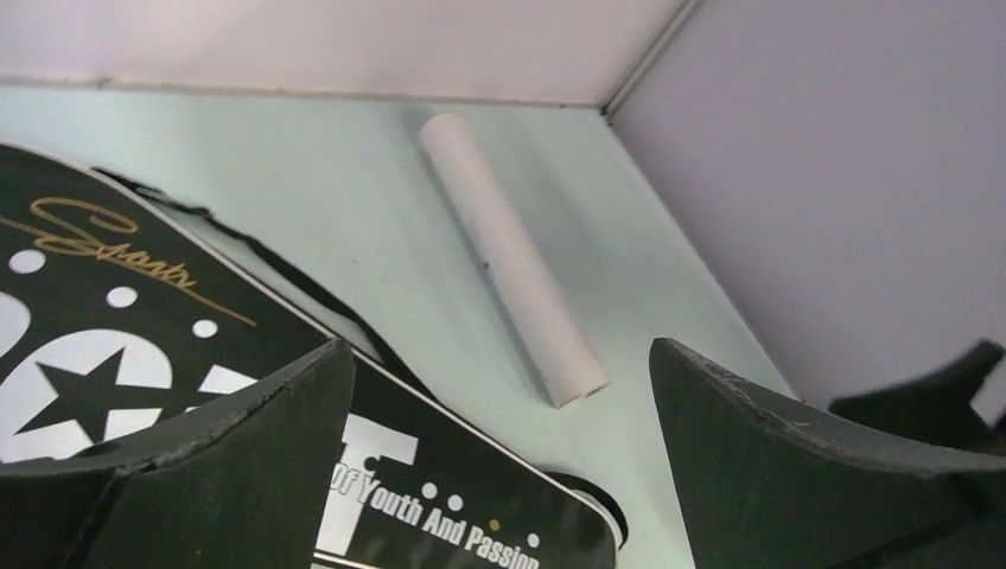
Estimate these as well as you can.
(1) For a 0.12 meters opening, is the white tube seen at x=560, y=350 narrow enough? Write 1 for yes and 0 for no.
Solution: 1
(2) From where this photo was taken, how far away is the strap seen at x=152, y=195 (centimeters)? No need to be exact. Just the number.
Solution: 47
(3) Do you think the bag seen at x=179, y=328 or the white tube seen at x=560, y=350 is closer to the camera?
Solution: bag
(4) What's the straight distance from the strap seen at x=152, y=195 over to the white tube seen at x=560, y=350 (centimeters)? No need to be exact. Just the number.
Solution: 42
